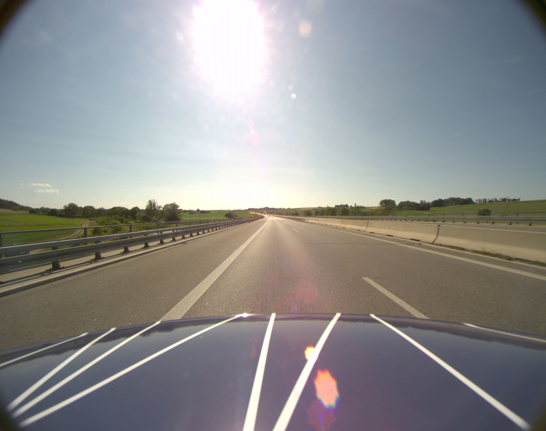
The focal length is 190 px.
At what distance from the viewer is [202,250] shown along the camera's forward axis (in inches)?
384

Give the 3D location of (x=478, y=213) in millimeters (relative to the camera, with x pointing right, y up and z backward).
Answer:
(22185, 440, -20803)

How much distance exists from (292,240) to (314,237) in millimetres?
1850

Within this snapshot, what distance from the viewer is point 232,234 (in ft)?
59.0

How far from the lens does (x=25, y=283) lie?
16.3 feet

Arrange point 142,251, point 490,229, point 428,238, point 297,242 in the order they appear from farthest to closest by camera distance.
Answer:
point 490,229 > point 297,242 > point 142,251 > point 428,238

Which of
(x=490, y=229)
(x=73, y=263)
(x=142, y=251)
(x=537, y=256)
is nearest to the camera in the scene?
(x=537, y=256)

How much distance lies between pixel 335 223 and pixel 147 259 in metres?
18.3

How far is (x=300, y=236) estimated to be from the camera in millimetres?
14420

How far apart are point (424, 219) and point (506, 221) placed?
9506 millimetres

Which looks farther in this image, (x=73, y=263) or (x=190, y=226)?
(x=190, y=226)

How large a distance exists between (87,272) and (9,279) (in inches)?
62.8

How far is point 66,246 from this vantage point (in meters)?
5.97

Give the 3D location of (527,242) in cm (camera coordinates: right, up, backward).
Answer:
(688, -68, -520)

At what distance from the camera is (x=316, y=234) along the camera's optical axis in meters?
15.0

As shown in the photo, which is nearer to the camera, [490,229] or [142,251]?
[142,251]

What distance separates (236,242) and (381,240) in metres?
8.70

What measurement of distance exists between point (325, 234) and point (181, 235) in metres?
10.7

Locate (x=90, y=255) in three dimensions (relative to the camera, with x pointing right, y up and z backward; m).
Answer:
(-6.19, -1.27, -6.47)

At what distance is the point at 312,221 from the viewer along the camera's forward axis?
112 ft

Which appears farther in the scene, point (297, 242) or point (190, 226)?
point (190, 226)

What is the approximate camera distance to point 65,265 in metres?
6.64

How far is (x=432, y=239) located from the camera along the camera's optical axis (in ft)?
27.1
